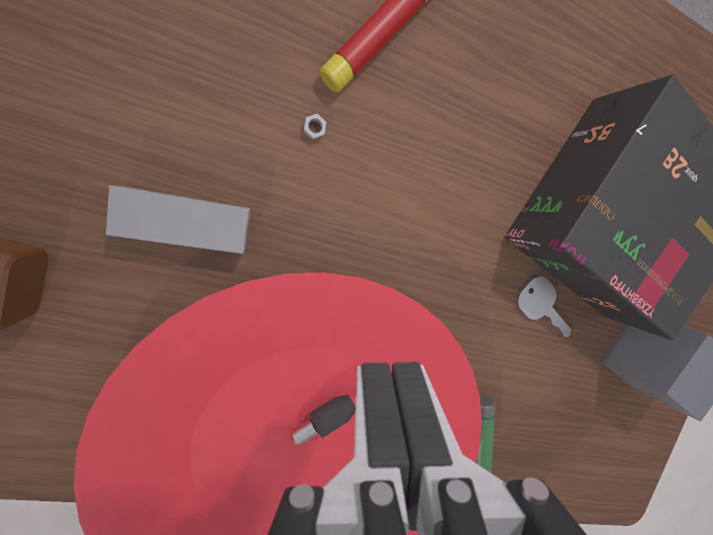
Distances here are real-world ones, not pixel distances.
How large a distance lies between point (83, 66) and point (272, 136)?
0.08 metres

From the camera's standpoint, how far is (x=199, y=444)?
0.18 metres

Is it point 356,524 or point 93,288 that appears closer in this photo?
point 356,524

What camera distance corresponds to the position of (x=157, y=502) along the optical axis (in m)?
0.17

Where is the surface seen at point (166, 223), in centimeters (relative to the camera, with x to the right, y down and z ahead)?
(-8.0, -1.9, 14.4)

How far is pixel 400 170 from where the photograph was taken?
18.1cm

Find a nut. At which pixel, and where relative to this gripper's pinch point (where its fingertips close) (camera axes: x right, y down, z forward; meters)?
(319, 121), offset (-0.028, -0.110, 0.054)

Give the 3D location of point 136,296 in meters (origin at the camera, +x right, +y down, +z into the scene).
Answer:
(-0.104, 0.014, 0.161)

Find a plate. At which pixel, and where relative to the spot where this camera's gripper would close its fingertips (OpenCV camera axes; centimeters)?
(245, 400), offset (-6.9, 3.0, 7.0)

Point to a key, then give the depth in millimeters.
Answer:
(540, 302), 216 millimeters

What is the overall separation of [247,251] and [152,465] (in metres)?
0.12

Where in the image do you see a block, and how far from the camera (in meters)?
(176,220), 0.144 meters

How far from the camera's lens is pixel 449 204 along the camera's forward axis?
0.19m

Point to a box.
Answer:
(629, 208)

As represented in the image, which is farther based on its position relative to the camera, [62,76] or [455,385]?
[455,385]

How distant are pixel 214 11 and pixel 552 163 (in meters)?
0.19

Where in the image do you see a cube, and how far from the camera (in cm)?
(666, 368), 20.9 cm

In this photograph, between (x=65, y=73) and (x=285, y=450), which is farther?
(x=285, y=450)

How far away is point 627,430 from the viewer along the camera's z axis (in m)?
0.26

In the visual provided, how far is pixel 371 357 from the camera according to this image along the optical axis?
19.1 cm

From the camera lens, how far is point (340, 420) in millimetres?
180

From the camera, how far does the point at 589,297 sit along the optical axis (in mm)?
214

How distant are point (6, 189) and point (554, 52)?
273 millimetres
